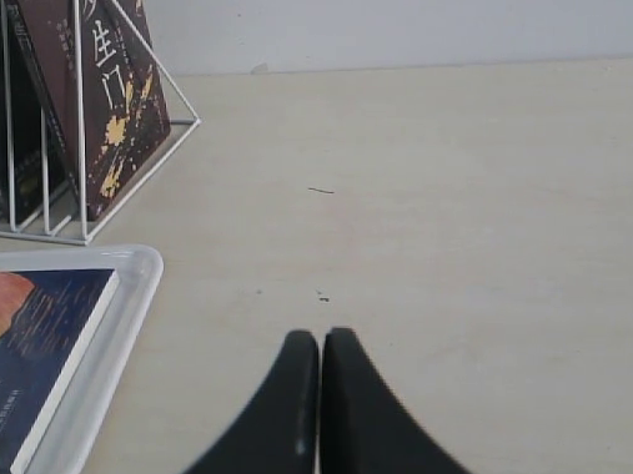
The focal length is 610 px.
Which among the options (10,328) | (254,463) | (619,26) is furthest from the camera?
(619,26)

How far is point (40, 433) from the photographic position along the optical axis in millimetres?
313

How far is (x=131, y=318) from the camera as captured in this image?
384 mm

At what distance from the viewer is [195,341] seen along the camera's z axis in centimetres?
37.0

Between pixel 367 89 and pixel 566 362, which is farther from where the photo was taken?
pixel 367 89

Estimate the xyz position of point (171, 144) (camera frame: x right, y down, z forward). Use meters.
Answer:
(-0.136, -0.088, 0.579)

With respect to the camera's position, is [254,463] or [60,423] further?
[60,423]

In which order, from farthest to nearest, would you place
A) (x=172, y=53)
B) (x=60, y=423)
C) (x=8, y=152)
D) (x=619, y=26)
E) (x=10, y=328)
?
(x=172, y=53) > (x=619, y=26) > (x=8, y=152) > (x=10, y=328) > (x=60, y=423)

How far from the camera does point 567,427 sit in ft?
0.965

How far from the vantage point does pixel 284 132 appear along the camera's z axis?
1.868 ft

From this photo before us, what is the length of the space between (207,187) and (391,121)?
0.179 m

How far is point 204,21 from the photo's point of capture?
2.220ft

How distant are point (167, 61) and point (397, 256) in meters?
0.440

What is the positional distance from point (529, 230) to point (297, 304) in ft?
0.539

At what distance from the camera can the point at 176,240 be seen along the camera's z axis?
17.95 inches

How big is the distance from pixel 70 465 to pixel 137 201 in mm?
246

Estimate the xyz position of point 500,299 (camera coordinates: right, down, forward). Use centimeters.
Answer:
(10.8, 3.7, 36.5)

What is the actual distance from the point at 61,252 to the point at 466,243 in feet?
0.929

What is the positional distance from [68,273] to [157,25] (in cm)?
38.8

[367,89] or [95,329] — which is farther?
[367,89]

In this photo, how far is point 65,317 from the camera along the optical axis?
0.372 metres

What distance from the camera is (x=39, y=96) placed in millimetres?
428

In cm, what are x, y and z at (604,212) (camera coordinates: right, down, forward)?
(19.6, -1.7, 41.7)
